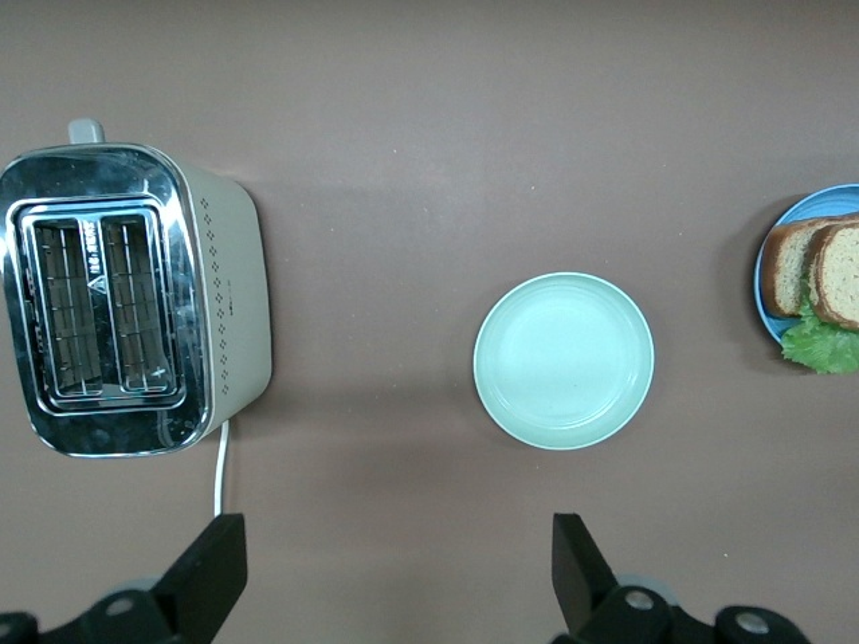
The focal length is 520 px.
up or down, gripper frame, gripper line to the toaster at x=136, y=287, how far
up: 0.072 m
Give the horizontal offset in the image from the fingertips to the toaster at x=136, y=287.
left: 0.240 m
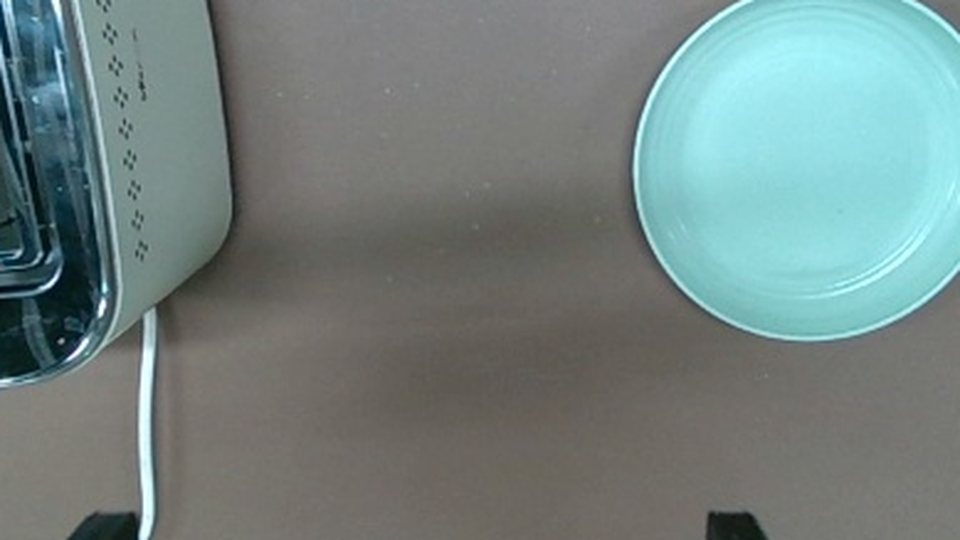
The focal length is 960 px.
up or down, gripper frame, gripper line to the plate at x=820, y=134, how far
up: 0.050 m
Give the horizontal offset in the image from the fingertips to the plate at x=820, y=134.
right: 0.195 m
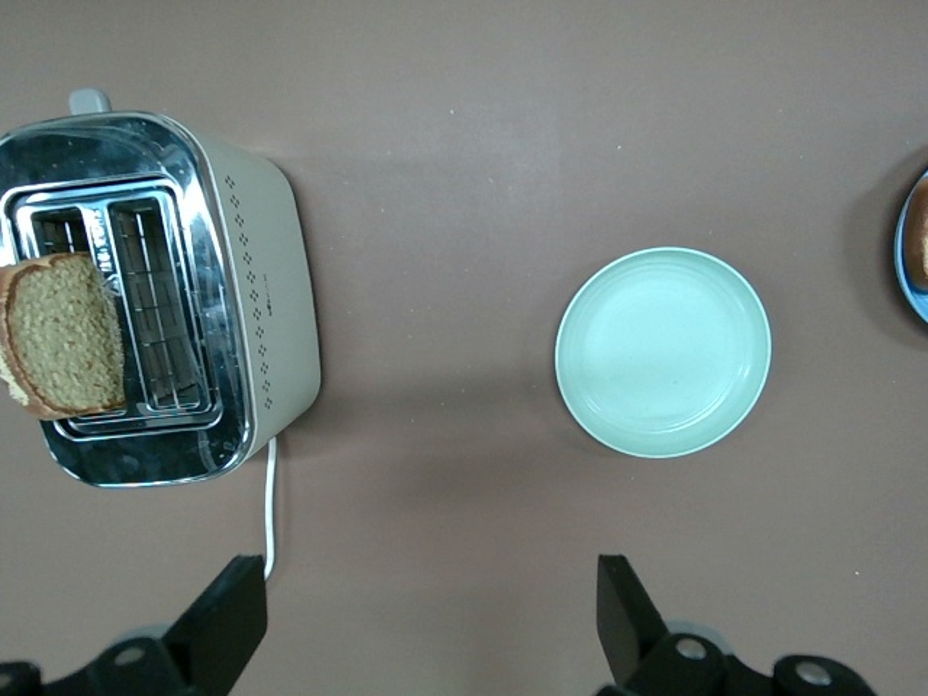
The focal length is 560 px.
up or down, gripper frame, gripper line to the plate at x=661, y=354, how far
up: 0.029 m
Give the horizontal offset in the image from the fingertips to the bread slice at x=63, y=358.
left: 0.250 m
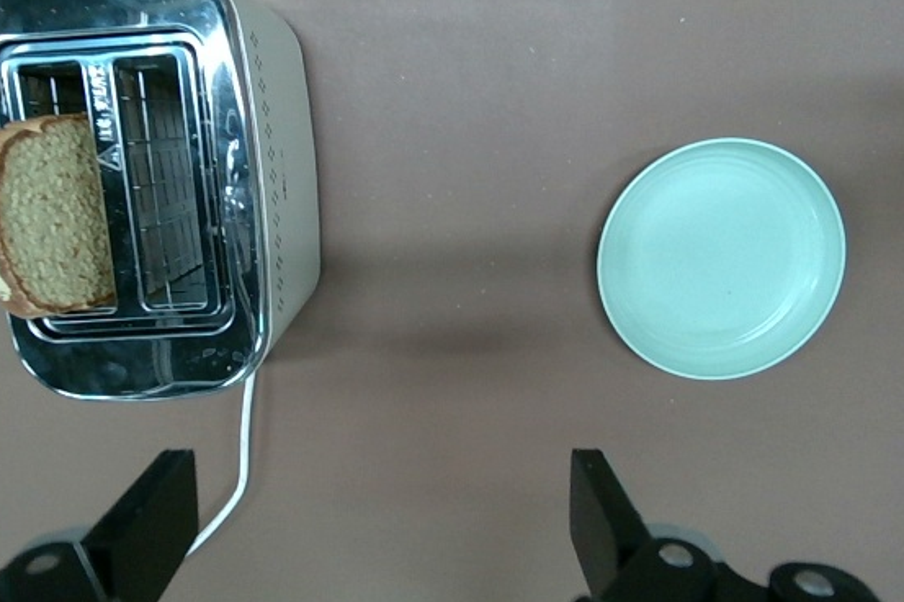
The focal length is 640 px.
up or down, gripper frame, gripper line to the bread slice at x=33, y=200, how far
up: 0.060 m
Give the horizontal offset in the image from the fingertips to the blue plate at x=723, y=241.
right: 0.256 m
